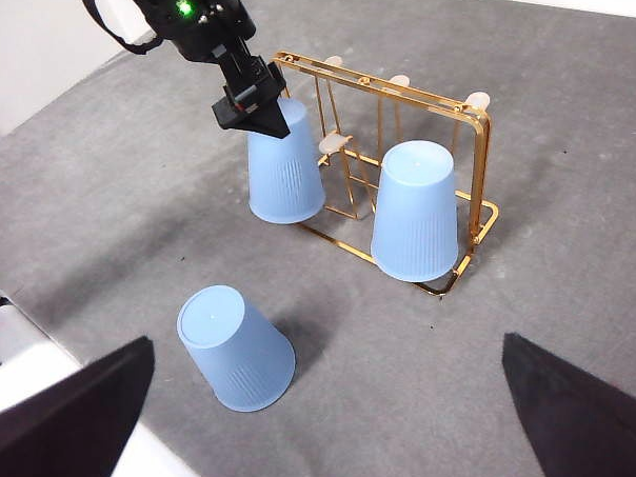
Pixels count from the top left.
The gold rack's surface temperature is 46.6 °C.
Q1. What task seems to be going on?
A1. Hanging cups on a rack

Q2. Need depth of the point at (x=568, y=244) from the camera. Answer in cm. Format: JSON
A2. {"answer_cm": 46.7}

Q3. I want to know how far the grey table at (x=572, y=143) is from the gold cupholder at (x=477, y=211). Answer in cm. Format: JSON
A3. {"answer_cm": 20.5}

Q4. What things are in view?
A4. Three light blue cups, a gold cup rack, a black robot gripper and a grey surface are in view.

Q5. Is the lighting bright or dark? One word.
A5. Bright

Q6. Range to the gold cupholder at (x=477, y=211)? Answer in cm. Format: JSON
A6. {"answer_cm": 42.8}

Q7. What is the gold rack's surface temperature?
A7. 46.6 °C

